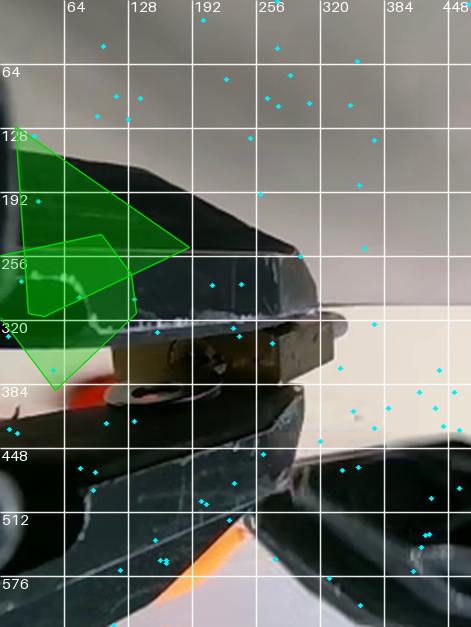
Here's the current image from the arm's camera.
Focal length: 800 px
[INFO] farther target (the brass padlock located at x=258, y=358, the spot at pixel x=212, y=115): the spot at pixel x=212, y=115
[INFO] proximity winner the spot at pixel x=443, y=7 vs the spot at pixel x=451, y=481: the spot at pixel x=451, y=481
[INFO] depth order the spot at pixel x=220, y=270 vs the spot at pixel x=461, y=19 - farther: the spot at pixel x=461, y=19
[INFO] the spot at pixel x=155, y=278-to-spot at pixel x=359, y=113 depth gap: 17.6 centimeters
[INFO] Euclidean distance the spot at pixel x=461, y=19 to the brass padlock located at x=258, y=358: 16.1 centimeters
